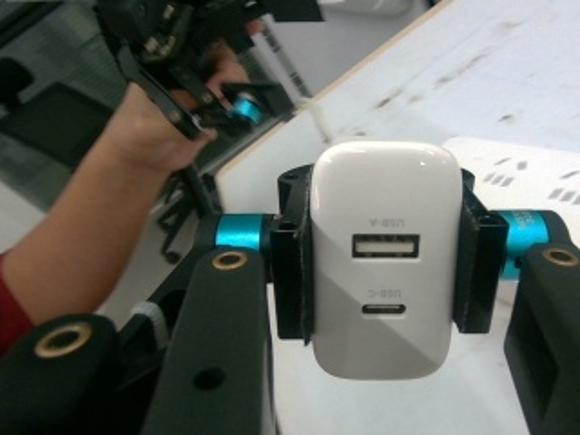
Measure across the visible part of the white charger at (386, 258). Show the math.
Actual size ≈ 5.9 cm
Opposite edges: (386, 142), (386, 377)
Size in pixels = 377 - 142 = 235 px
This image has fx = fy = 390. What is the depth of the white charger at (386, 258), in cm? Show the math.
Distance = focal length · actual size / size in pixels = 390 · 5.9 / 235 = 9.8 cm
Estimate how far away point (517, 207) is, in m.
0.212
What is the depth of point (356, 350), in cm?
9.9
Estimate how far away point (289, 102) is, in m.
0.246
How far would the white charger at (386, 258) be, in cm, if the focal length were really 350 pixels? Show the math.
Distance = focal length · actual size / size in pixels = 350 · 5.9 / 235 = 8.8 cm
